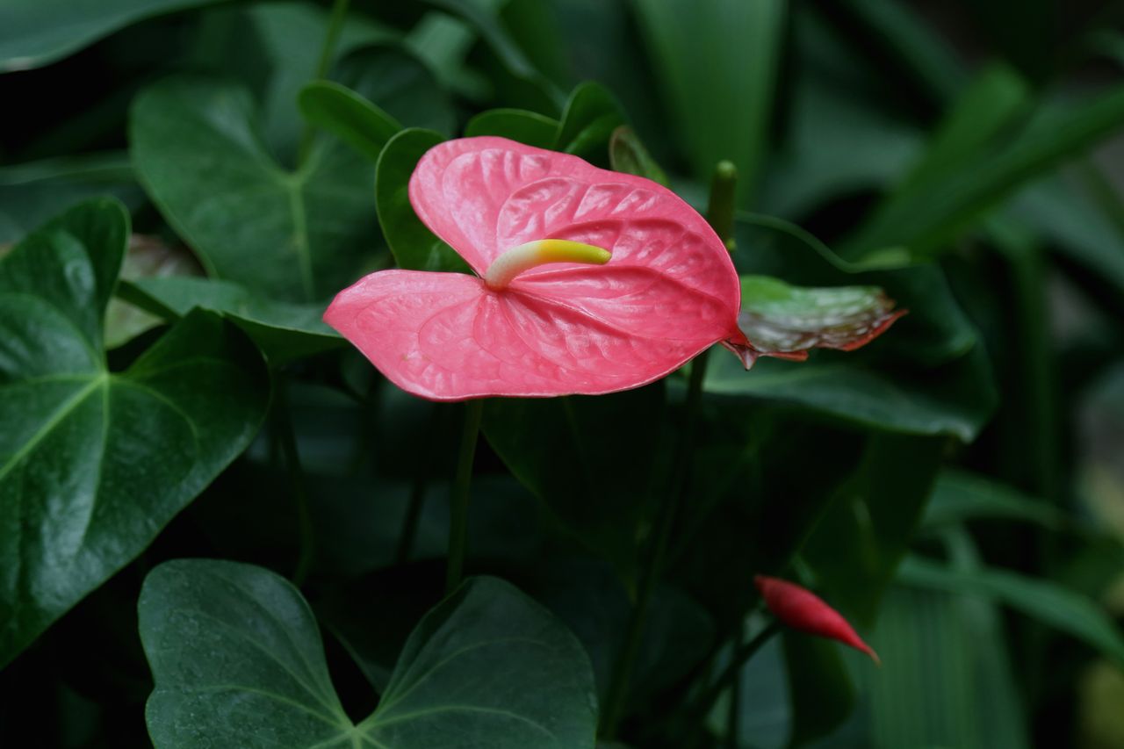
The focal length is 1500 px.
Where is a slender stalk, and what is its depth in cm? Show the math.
Pixel: (677, 485)
Endpoints: (614, 737), (735, 170)
Span in pixels = sqrt((735 - 614)^2 + (737 - 170)^2) = 580 px
Real span ≈ 18.0 cm
Depth = focal length * real span / span in pixels = 1500 * 18.0 / 580 = 46.6 cm
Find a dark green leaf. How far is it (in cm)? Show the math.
Pixel: (870, 392)
Endpoints: (709, 376), (994, 403)
Span in pixels = sqrt((994 - 709)^2 + (403 - 376)^2) = 286 px
Real span ≈ 9.6 cm
Depth = focal length * real span / span in pixels = 1500 * 9.6 / 286 = 50.3 cm
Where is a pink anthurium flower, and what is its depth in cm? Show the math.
Pixel: (543, 279)
Endpoints: (337, 296), (735, 272)
Span in pixels = sqrt((735 - 337)^2 + (296 - 272)^2) = 399 px
Real span ≈ 10.3 cm
Depth = focal length * real span / span in pixels = 1500 * 10.3 / 399 = 38.7 cm
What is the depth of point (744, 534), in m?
0.543
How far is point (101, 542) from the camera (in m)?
0.418
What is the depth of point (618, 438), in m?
0.462
